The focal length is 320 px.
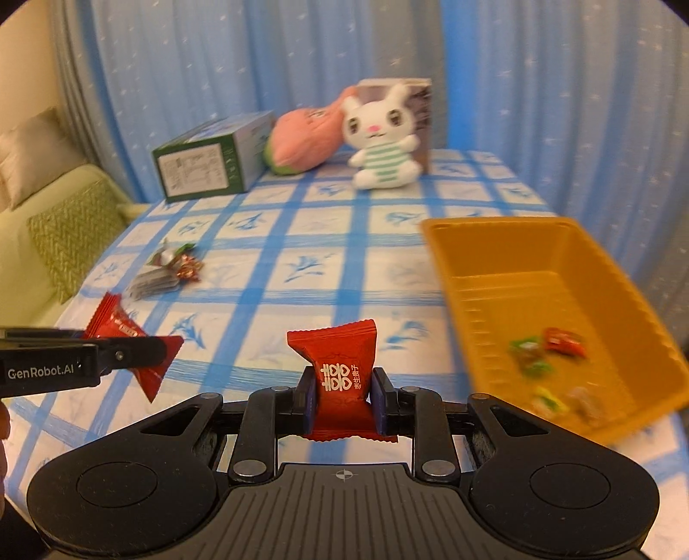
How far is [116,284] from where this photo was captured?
16.39 inches

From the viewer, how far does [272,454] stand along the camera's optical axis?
0.062 metres

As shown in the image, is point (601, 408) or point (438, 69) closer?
point (601, 408)

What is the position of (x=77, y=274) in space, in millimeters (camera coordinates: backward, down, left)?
(-910, -90, 993)

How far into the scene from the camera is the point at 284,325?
0.330 m

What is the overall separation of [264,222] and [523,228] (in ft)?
1.214

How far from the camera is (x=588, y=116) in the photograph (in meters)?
0.493

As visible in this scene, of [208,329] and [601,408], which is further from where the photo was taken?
[208,329]

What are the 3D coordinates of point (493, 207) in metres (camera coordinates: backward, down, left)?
(-0.471, -0.147, -0.245)

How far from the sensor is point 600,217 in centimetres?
66.8

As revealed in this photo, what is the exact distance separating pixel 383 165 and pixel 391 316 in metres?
0.299

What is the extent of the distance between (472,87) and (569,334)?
2.188 feet

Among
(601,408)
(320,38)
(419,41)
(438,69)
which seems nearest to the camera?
(601,408)

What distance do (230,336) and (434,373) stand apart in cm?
20.6

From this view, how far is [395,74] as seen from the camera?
23.89 inches

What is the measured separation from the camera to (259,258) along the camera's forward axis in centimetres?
42.1

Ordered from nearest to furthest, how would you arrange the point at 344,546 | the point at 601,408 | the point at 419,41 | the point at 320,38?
the point at 344,546 < the point at 601,408 < the point at 419,41 < the point at 320,38

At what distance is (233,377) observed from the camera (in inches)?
11.25

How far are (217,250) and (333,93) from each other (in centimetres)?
59.0

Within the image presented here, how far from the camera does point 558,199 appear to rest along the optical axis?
0.677 metres

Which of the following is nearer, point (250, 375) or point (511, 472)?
point (511, 472)

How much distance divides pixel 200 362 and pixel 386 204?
358mm

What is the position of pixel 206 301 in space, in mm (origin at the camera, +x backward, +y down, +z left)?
(-368, 4, 165)
